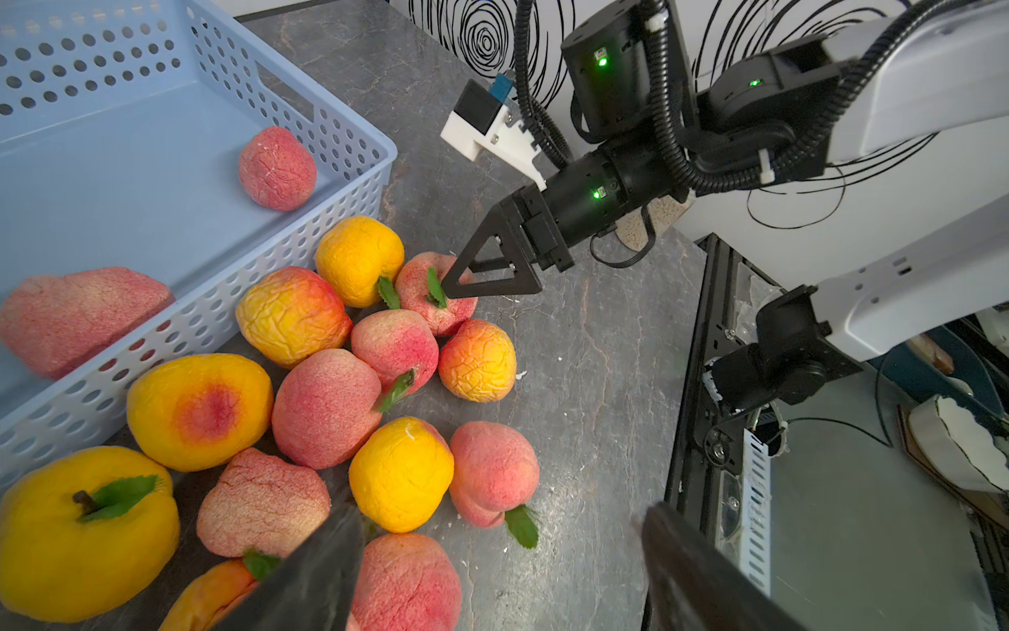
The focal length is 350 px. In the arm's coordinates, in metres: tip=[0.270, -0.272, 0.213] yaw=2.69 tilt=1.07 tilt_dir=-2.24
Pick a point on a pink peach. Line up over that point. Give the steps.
Pink peach: pixel (407, 579)
Spot straight below the gripper: (409, 541)
Offset right in the image ≈ -0.002 m
Offset up in the image ≈ -0.017 m
Image right, in the arm's axes = (cos(yaw), sin(yaw)) = (cos(2.69), sin(2.69)) = (-0.900, 0.436)
Image up, in the arm's axes = (-sin(yaw), cos(yaw)) = (-0.436, -0.900)
Move = offset right * image right + offset up * image up = -0.002 * (-0.900, 0.436) + (-0.017) * (-0.436, -0.900) = (0.009, 0.014) m
Goal = tip + move = (0.270, -0.272) + (0.009, 0.014) = (0.279, -0.258) m
Distance to move = sqrt(0.009^2 + 0.014^2) = 0.017 m
Lined up before moving (within 0.02 m)? 0.017 < 0.02, so yes
